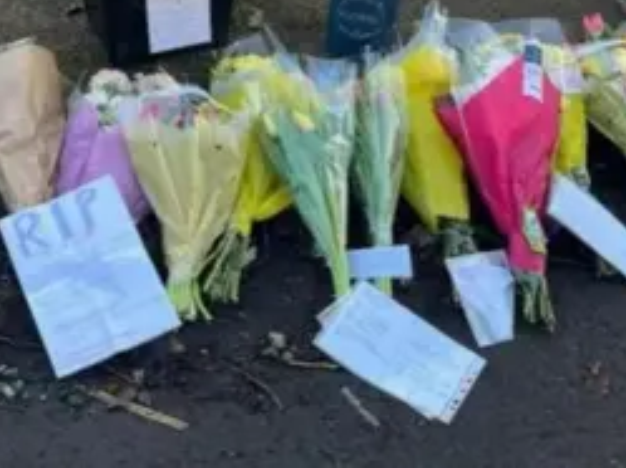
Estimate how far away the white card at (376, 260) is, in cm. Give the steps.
Edges: (348, 262), (411, 261)
True size ≈ 16.1 cm
Apparent size = √((411 - 348)² + (262 - 261)²) = 63 px
Focal length ≈ 1260 px
Distance = focal length × true size / apparent size = 1260 × 16.1 / 63 = 322.0 cm
